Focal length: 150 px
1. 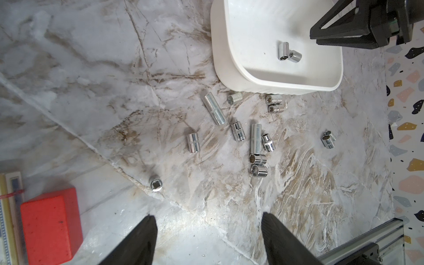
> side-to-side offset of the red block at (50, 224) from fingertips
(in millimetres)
Left by 141 mm
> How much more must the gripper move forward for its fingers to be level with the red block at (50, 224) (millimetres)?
Approx. 23 mm
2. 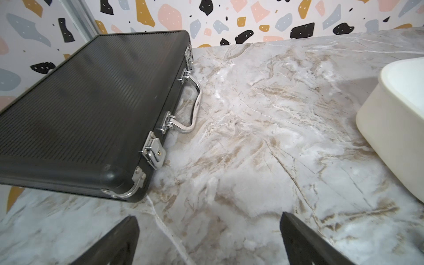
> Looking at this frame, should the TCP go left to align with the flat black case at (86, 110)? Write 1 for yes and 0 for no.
1
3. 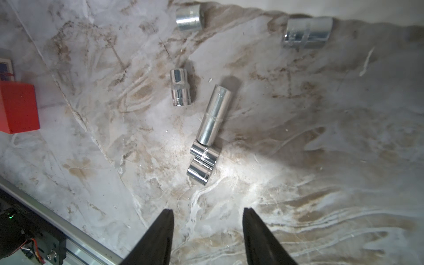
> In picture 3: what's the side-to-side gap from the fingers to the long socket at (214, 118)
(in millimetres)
Right by 4 mm
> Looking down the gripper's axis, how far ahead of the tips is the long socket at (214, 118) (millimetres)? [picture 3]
Approx. 55 mm
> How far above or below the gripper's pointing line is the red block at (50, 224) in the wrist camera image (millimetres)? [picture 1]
Down by 35 mm
